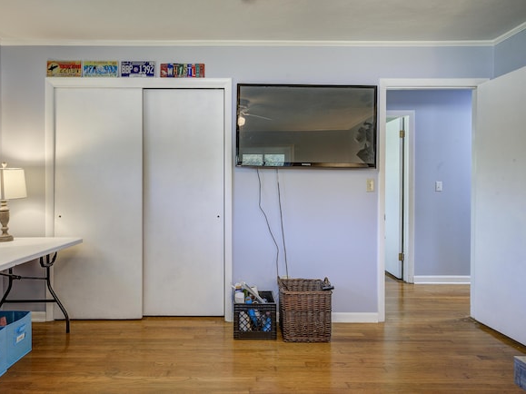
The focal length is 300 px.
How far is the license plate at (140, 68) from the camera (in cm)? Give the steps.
Opposite edges: (120, 68), (155, 68)
Real size ≈ 29.3 cm
Size in pixels = 155 - 120 = 35 px
Depth = focal length * real size / size in pixels = 300 * 29.3 / 35 = 251.1 cm
